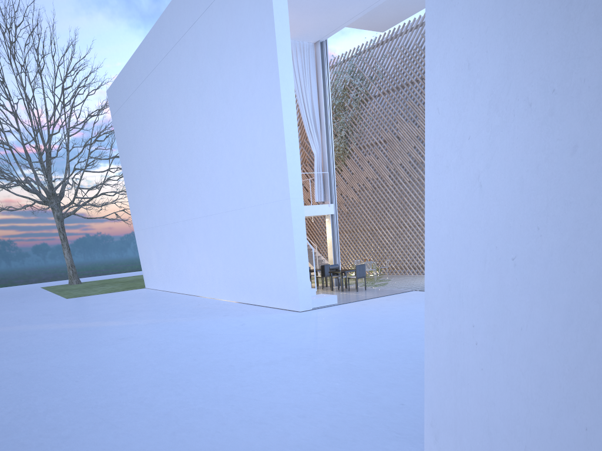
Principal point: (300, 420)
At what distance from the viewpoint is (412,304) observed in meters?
6.22

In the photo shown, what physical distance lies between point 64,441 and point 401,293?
5.73 m

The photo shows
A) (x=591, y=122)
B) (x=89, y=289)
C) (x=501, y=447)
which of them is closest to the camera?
(x=591, y=122)

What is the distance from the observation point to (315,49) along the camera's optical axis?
301 inches

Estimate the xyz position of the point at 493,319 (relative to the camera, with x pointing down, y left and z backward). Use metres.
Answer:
(-0.34, -0.65, -1.62)

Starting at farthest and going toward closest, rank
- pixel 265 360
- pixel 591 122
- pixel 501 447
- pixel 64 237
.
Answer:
1. pixel 64 237
2. pixel 265 360
3. pixel 501 447
4. pixel 591 122

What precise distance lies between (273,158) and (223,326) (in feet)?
7.22

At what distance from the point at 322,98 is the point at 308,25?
102 centimetres

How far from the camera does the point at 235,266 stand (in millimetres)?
7742

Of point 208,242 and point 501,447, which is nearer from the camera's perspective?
point 501,447

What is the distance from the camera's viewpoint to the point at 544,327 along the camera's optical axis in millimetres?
1480

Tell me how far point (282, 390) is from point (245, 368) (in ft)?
2.49

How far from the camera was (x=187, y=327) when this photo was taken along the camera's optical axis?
20.0 feet

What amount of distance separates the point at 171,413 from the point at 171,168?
763 centimetres

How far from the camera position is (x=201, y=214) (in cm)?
831

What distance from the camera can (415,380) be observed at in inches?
128

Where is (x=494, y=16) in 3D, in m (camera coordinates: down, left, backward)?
(-1.14, -0.54, -1.36)

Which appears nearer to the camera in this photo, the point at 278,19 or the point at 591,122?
the point at 591,122

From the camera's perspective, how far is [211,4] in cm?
628

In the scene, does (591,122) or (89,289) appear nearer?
(591,122)

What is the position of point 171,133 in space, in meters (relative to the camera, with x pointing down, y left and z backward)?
(-5.04, 2.28, -8.50)

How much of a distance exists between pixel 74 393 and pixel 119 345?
1.81 m

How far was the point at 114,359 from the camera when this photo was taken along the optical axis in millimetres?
4736
